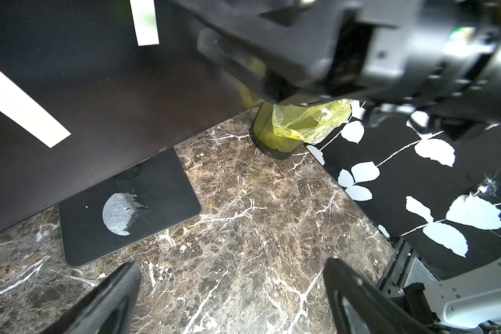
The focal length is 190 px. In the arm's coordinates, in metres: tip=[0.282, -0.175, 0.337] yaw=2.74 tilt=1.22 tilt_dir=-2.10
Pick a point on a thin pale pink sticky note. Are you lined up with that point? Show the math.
Thin pale pink sticky note: at (12, 104)
Going straight down, the gripper lands at: (167, 320)
Offset right in the image: about -0.155 m
Offset up in the image: about 0.091 m
Image right, in the arm's axes = (cos(yaw), sin(yaw)) = (cos(2.74), sin(2.74)) = (-0.920, 0.391)
Image up, in the arm's axes = (-sin(yaw), cos(yaw)) = (-0.391, -0.920)
Move = offset right * image right + offset up * image up = -0.155 * (-0.920, 0.391) + 0.091 * (-0.391, -0.920) = (0.107, -0.144) m
Target = tip + move = (0.282, -0.175) + (0.107, -0.144) = (0.389, -0.319) m
Length of the move = sqrt(0.107^2 + (-0.144)^2) = 0.179 m
Lined up (within 0.02 m)? 0.179 >= 0.02, so no
